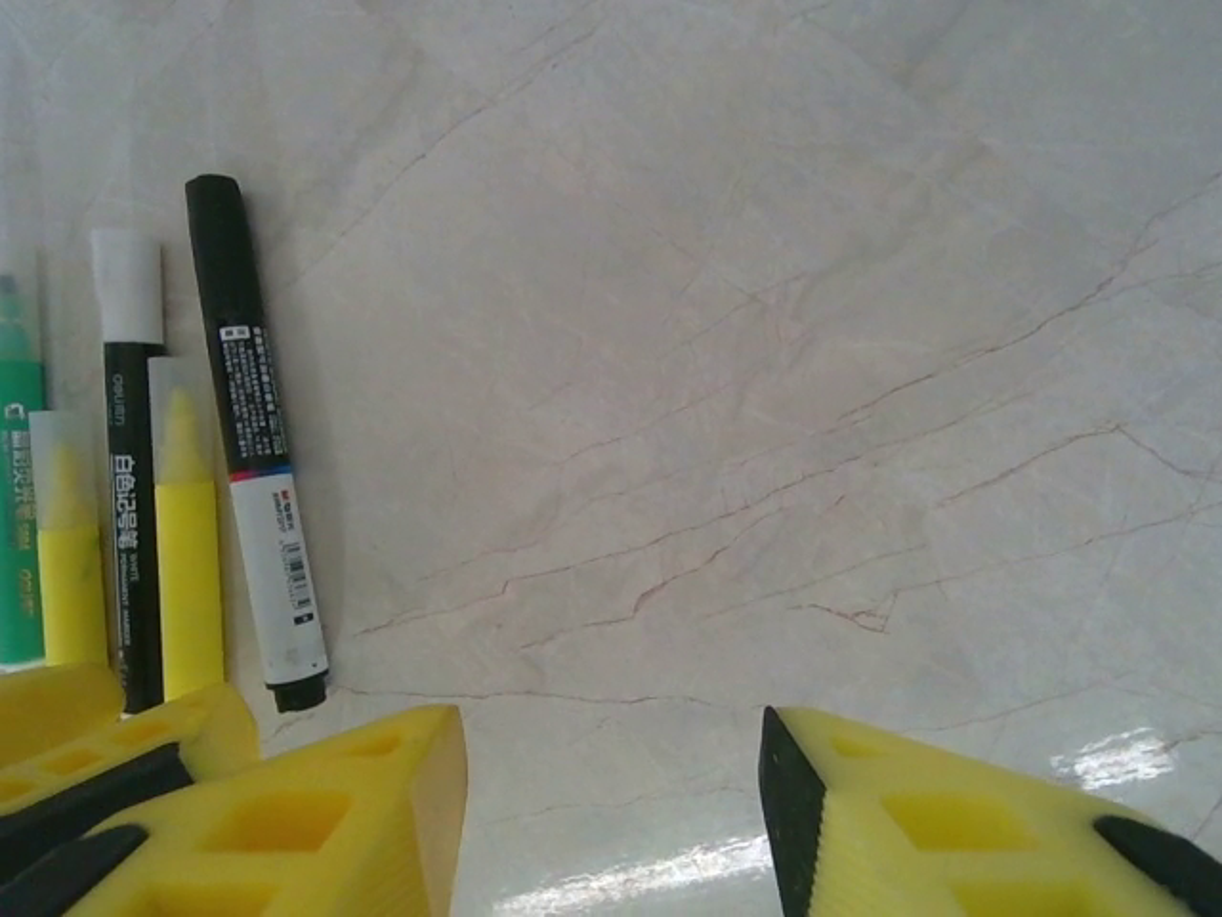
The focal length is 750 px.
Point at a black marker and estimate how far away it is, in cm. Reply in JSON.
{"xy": [260, 488], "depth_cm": 19.7}
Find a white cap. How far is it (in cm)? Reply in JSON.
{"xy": [125, 256], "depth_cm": 20.9}
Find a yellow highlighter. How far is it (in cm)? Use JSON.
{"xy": [188, 549], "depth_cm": 20.9}
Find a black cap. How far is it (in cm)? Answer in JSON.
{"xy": [298, 696], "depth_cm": 19.8}
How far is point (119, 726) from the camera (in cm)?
14.1
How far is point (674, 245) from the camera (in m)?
0.177
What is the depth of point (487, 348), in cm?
19.2
